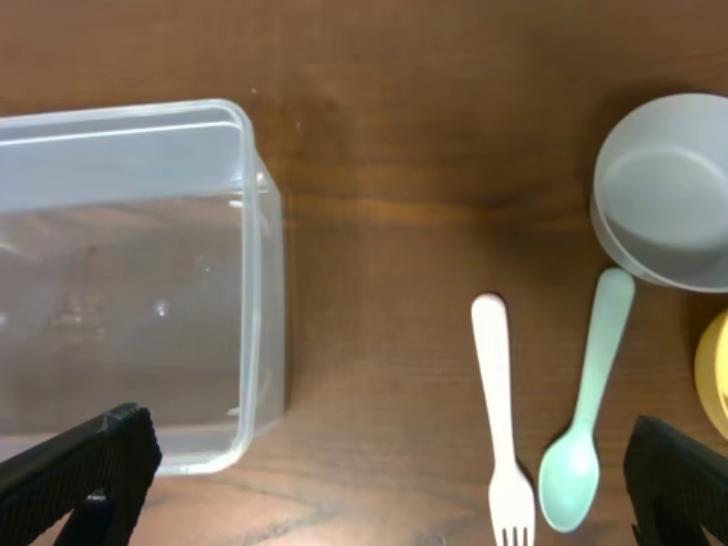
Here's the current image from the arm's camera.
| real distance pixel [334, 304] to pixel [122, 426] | 0.245 meters |
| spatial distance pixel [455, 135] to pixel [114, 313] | 0.269 meters |
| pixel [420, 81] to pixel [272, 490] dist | 0.297 meters |
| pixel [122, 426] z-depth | 0.087 meters |
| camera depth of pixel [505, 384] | 0.303 meters |
